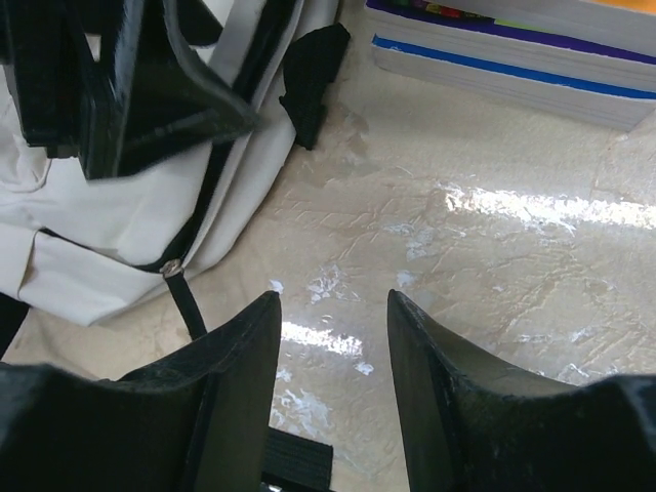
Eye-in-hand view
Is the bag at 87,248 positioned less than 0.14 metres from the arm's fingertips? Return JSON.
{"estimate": false}
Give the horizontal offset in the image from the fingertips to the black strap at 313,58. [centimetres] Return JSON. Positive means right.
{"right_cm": -1.1}
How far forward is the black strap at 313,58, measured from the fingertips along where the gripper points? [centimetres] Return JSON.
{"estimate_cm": 13.4}
